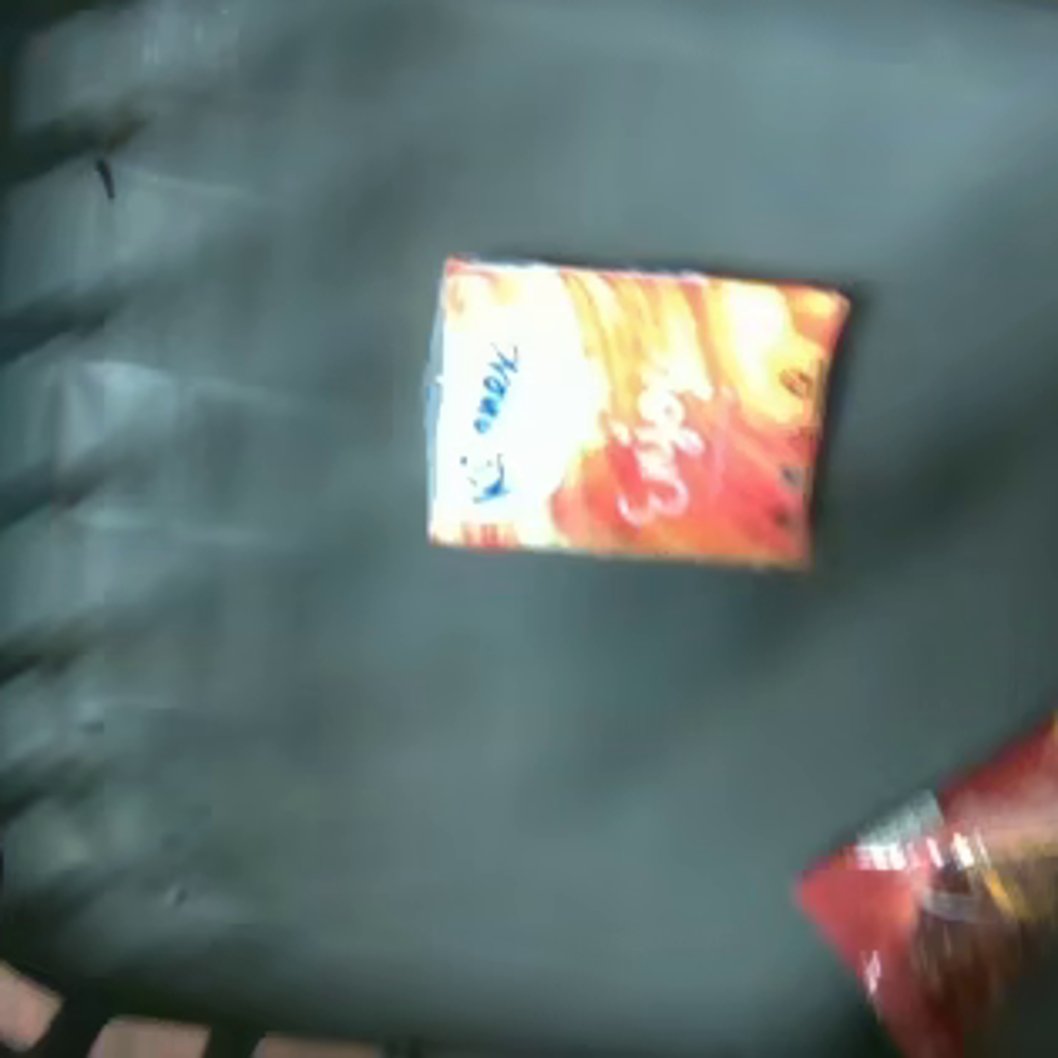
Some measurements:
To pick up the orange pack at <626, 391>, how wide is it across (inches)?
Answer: 2.8 in
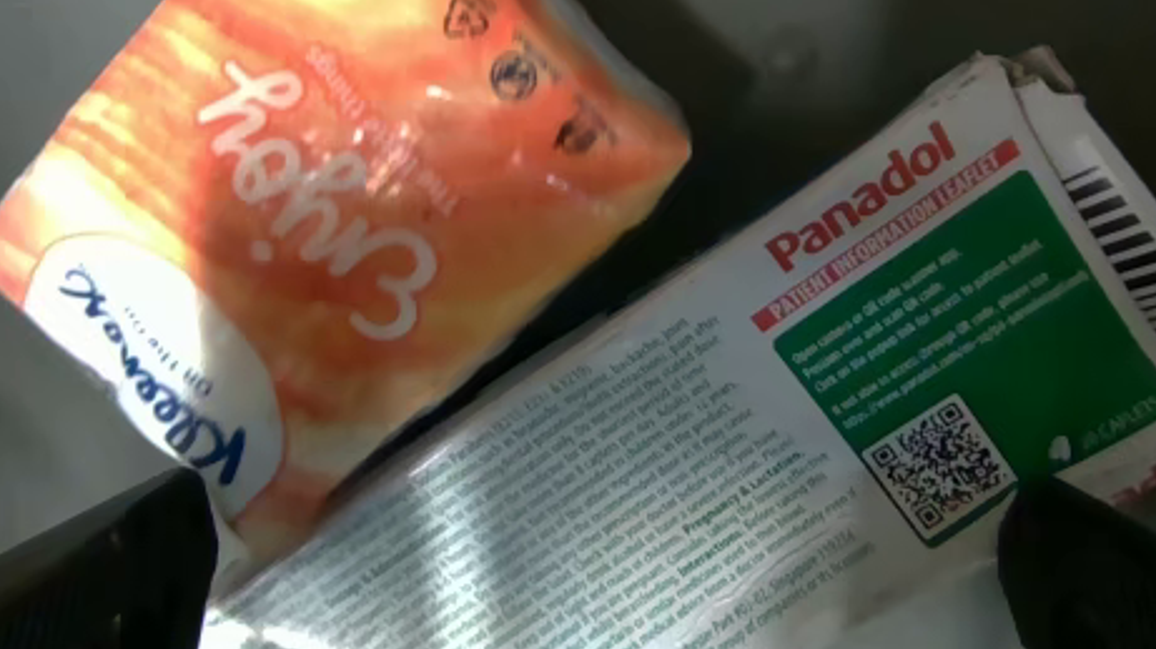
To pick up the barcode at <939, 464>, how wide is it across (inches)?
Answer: 0.5 in
